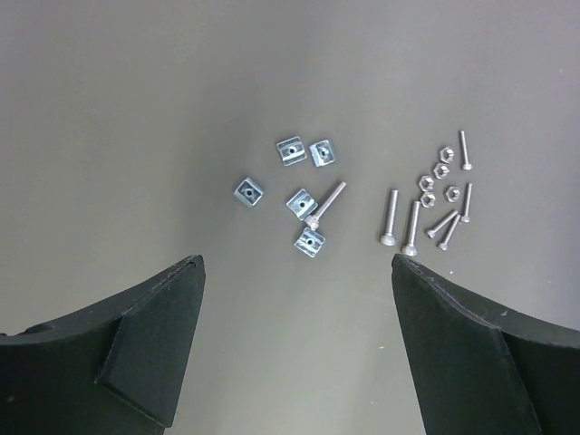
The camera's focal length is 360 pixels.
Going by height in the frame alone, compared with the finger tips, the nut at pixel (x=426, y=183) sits higher.
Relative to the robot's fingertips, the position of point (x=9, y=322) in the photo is lower.
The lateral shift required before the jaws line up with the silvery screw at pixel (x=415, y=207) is 104 mm right.
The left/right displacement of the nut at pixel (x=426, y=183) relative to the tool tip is 114 mm right.
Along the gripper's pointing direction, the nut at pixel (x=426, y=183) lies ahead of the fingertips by 145 mm.
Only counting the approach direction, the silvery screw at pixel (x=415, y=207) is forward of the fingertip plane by 127 mm.
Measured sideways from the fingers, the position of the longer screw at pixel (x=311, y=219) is 12 mm right.
